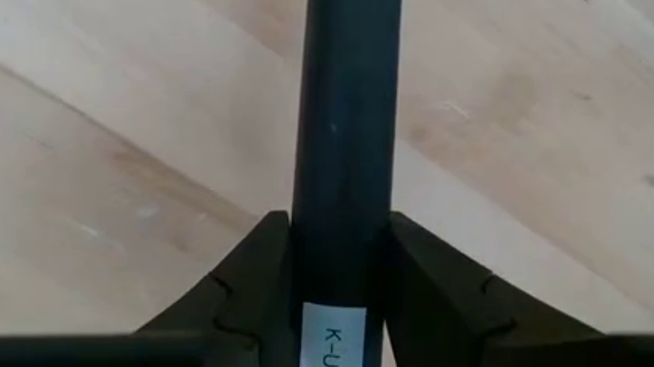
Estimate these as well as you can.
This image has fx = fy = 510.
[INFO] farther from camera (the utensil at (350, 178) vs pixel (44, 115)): pixel (44, 115)
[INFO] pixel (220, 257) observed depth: 15 cm
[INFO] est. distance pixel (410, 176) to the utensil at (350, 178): 8 cm
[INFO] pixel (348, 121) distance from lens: 10 cm
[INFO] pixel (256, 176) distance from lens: 16 cm
